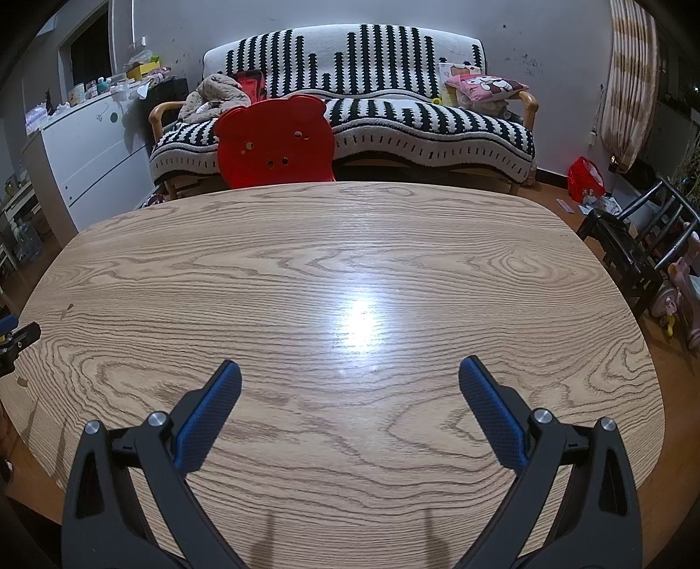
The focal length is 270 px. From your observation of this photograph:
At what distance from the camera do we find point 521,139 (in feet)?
2.537

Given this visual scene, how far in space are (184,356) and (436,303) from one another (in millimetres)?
254

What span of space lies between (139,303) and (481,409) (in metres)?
0.362

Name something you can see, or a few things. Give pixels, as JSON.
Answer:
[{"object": "black chair", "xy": [635, 241]}, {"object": "red bag", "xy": [586, 180]}]

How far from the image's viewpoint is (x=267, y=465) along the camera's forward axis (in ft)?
0.511

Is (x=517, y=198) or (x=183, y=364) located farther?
(x=517, y=198)

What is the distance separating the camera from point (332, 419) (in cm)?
18.3

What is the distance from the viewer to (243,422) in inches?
7.02

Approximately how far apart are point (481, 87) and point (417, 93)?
0.374 metres

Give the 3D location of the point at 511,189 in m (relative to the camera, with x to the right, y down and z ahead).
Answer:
(0.680, -0.412, 0.940)

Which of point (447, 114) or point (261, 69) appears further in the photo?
point (261, 69)

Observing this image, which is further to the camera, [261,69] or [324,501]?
[261,69]

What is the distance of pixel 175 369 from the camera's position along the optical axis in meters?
0.206

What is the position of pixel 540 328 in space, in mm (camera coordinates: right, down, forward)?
(199, 44, 229)

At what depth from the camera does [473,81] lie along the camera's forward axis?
33.31 inches

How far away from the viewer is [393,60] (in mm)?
1005

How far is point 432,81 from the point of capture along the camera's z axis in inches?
40.86

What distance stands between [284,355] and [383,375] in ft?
0.282
